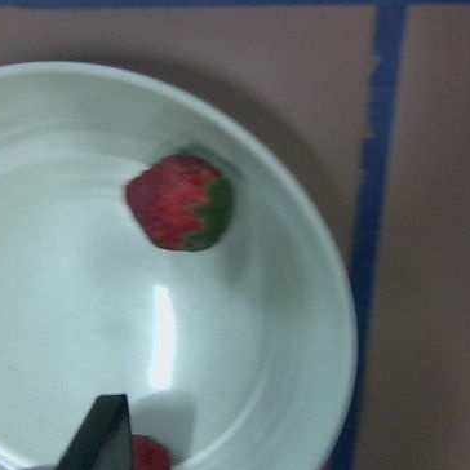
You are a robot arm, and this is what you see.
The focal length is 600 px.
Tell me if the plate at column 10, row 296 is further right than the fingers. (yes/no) No
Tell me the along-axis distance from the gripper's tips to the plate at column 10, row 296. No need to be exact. 0.07 meters
